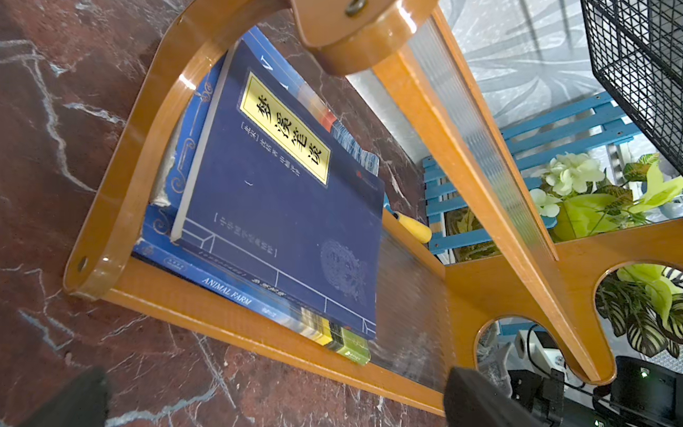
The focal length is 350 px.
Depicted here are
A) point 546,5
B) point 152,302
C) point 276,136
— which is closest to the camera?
point 152,302

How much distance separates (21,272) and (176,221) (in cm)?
6.7

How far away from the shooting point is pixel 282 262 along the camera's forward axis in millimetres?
210

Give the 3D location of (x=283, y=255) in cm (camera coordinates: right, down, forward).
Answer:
(-3.6, 2.3, 21.1)

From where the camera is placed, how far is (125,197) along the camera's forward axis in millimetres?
131

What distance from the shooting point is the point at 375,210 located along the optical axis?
1.059 feet

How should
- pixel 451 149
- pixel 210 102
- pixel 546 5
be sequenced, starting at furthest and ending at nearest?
pixel 546 5 → pixel 210 102 → pixel 451 149

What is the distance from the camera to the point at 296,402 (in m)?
0.256

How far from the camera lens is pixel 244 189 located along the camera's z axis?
19.2 cm

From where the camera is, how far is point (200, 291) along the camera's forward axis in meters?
0.179

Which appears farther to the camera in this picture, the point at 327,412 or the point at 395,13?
the point at 327,412

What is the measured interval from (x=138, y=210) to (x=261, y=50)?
14.4 centimetres

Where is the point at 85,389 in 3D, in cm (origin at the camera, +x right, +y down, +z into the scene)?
(-6.2, 4.0, 7.9)

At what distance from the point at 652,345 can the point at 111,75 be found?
682mm

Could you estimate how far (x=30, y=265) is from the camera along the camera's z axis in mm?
132

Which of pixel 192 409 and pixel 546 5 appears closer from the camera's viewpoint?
pixel 192 409

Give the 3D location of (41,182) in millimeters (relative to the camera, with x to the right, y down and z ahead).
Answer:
(-140, -13, 142)

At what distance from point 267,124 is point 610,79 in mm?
462

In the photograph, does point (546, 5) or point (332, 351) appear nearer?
point (332, 351)

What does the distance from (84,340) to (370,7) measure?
0.170 metres

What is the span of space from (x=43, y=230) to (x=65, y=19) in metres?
0.117

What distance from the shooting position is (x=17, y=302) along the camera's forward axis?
0.126 m

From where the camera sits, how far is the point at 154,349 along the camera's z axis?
6.82 inches
